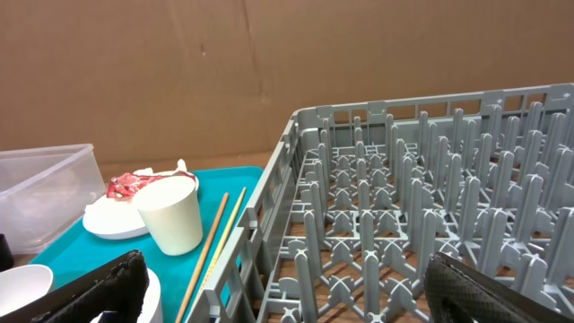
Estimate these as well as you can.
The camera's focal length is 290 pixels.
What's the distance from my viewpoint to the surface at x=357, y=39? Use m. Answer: about 0.534 m
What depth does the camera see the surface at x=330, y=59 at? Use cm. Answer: about 55.6 cm
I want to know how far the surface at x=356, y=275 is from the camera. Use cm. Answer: about 30.9 cm
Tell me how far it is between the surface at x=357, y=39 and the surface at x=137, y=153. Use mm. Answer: about 572 mm
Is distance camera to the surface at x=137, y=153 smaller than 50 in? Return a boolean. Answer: true
